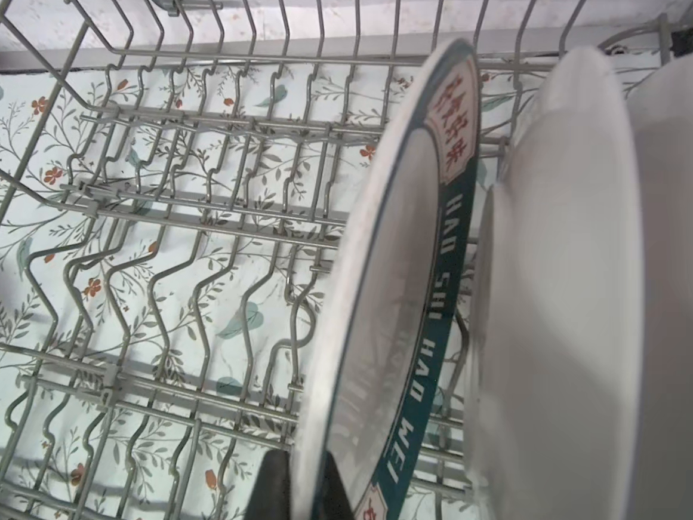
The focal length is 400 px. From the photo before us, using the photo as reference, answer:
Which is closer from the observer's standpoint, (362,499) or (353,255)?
(353,255)

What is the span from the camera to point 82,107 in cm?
32.0

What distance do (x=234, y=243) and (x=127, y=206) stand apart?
93mm

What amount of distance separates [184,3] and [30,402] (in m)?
0.301

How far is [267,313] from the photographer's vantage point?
25.5 cm

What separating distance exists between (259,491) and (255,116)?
0.269m

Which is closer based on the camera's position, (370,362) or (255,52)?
(370,362)

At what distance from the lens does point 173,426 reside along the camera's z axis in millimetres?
237

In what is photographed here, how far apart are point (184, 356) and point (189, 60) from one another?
9.05 inches

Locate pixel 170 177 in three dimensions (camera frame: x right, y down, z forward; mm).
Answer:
(-134, -59, 288)

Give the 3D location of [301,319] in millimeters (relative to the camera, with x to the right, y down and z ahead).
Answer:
(-30, 35, 252)

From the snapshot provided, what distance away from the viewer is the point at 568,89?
0.350 ft

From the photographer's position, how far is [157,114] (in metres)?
0.307

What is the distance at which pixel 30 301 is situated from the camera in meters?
0.268

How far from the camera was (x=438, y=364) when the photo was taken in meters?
0.193

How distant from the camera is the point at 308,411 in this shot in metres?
0.076

